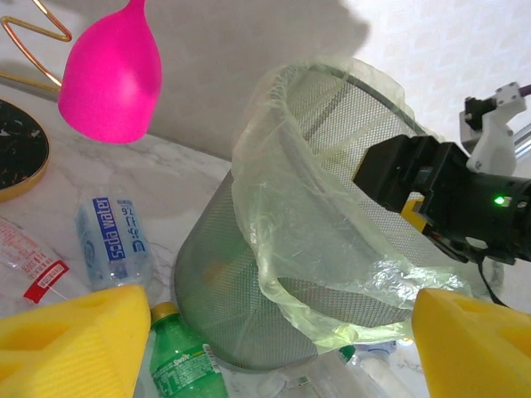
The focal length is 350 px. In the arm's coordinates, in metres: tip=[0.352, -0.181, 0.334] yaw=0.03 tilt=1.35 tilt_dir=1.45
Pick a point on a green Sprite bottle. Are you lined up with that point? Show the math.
Green Sprite bottle: at (185, 367)
Going straight down, the gripper lands: below the image
Offset right in the image: about 0.068 m
Offset up in the image: about 0.071 m
Image right, in the arm's axes = (cos(yaw), sin(yaw)) = (cos(0.03), sin(0.03)) = (1.000, 0.030)
Image up, in the arm's axes = (-sin(yaw), cos(yaw)) = (-0.030, 1.000)
Move = offset right * image right + offset up * image up = 0.068 * (1.000, 0.030) + 0.071 * (-0.030, 1.000) = (0.066, 0.073) m
Target = tip + move = (0.352, -0.181) + (0.066, 0.073) = (0.418, -0.108) m
Distance to move = sqrt(0.066^2 + 0.073^2) = 0.098 m
Lined up (within 0.02 m)? 0.098 >= 0.02, so no
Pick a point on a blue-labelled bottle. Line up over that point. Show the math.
Blue-labelled bottle: at (110, 242)
Going straight down, the gripper lands: below the image
Offset right in the image: about -0.038 m
Offset up in the image: about 0.170 m
Image right, in the arm's axes = (cos(yaw), sin(yaw)) = (cos(0.03), sin(0.03)) = (1.000, 0.030)
Image up, in the arm's axes = (-sin(yaw), cos(yaw)) = (-0.030, 1.000)
Move = offset right * image right + offset up * image up = -0.038 * (1.000, 0.030) + 0.170 * (-0.030, 1.000) = (-0.043, 0.169) m
Target = tip + move = (0.352, -0.181) + (-0.043, 0.169) = (0.309, -0.012) m
Distance to move = sqrt((-0.043)^2 + 0.169^2) = 0.174 m
Already lined up (within 0.02 m)? 0.174 >= 0.02, so no
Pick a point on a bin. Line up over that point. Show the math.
Bin: at (225, 278)
Going straight down, the gripper lands: below the image
Offset right in the image: about 0.064 m
Offset up in the image: about 0.127 m
Image right, in the arm's axes = (cos(yaw), sin(yaw)) = (cos(0.03), sin(0.03)) = (1.000, 0.030)
Image up, in the arm's axes = (-sin(yaw), cos(yaw)) = (-0.030, 1.000)
Move = offset right * image right + offset up * image up = 0.064 * (1.000, 0.030) + 0.127 * (-0.030, 1.000) = (0.060, 0.129) m
Target = tip + move = (0.352, -0.181) + (0.060, 0.129) = (0.412, -0.052) m
Distance to move = sqrt(0.060^2 + 0.129^2) = 0.142 m
Already lined up (within 0.02 m)? 0.142 >= 0.02, so no
